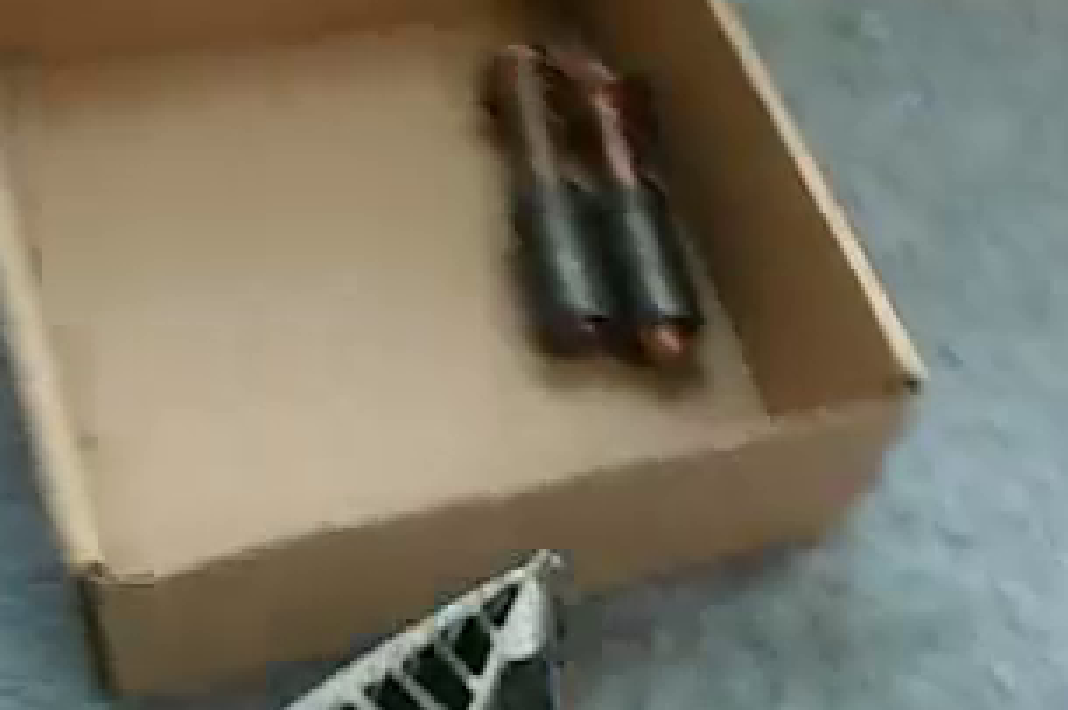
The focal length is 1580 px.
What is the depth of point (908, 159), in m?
0.401
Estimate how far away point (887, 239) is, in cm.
38.4
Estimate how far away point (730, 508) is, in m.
0.293
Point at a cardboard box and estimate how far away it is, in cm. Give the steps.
Position in the image: (302, 424)
Endpoints: (0, 303), (782, 109)
Apparent span = sqrt((782 - 0)^2 + (303 - 109)^2) = 806 px
Real span: about 15.3 cm
Distance = focal length * real span / apparent span = 1580 * 15.3 / 806 = 30.0 cm
